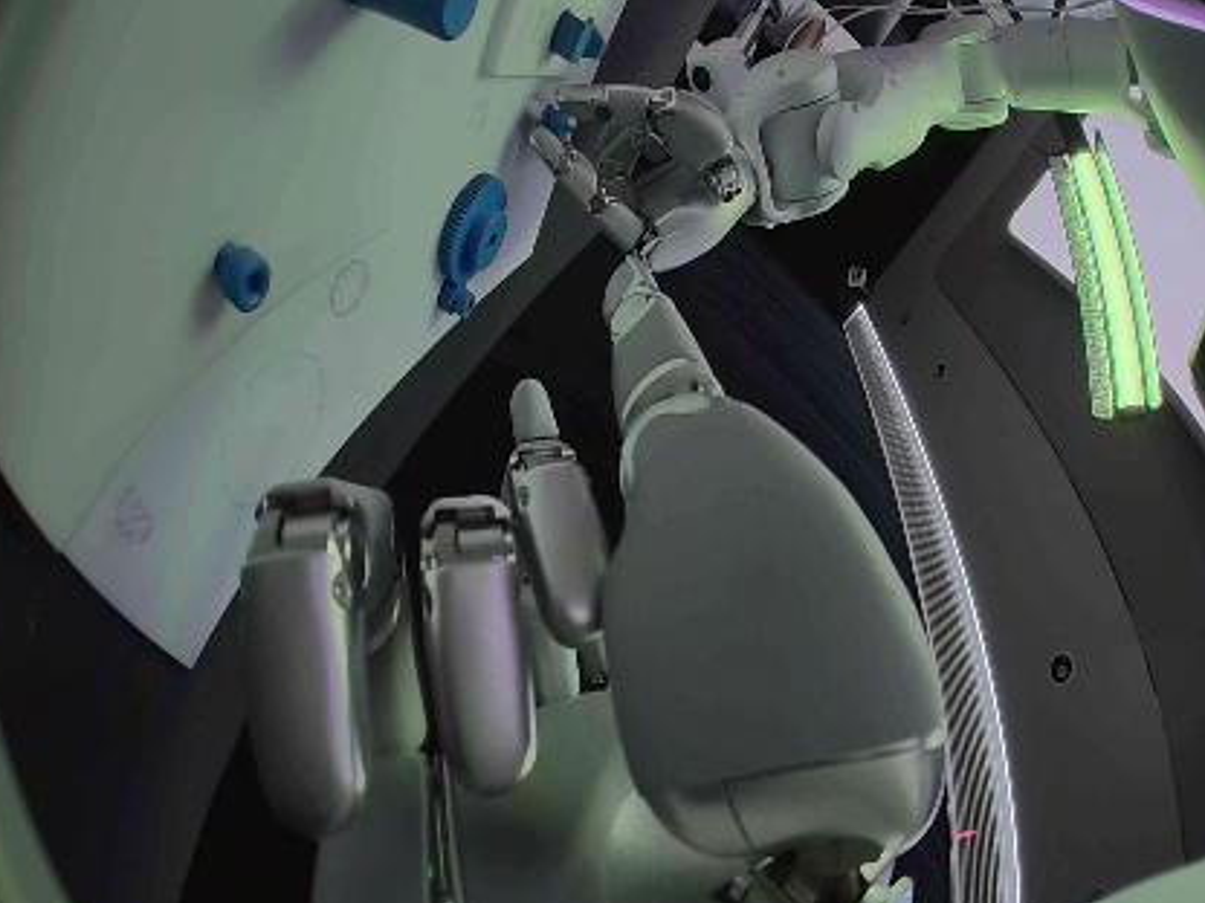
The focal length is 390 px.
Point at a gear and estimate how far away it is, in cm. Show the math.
Location: (473, 232)
Edge pixels: (443, 309), (495, 177)
Apparent size = √((495 - 443)² + (309 - 177)²) = 142 px
Physical size ≈ 7.8 cm
Distance = focal length × physical size / apparent size = 390 × 7.8 / 142 = 21.4 cm
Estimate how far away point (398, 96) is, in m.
0.111
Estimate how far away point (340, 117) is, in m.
0.091
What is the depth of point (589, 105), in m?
0.210
